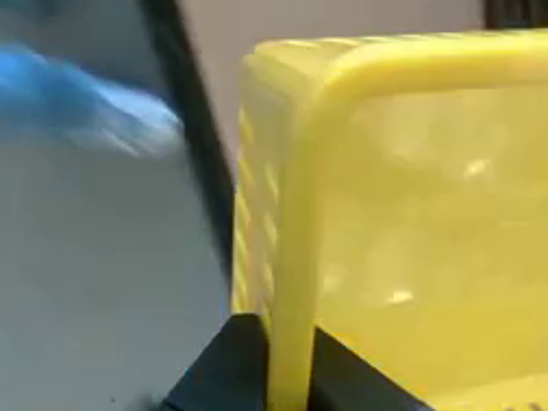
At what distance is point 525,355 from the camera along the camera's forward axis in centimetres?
18.9

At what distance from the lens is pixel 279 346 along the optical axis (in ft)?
0.268

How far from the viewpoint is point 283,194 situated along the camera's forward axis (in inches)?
3.05

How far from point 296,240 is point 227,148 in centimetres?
27.9

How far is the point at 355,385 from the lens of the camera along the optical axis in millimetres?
80

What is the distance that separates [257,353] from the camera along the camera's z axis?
8.8cm

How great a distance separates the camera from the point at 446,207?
166 mm

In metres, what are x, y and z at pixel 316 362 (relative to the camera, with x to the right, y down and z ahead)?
(0.005, 0.019, 0.087)

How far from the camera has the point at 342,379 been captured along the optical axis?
8.2 centimetres

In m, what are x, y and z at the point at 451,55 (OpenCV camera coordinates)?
(0.019, -0.016, 0.079)

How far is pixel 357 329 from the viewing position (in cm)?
17.1

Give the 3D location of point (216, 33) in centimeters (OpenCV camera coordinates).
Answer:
(-2.8, -8.2, 34.1)

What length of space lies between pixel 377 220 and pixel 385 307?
24 mm

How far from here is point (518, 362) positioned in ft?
0.620

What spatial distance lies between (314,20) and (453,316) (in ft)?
0.603
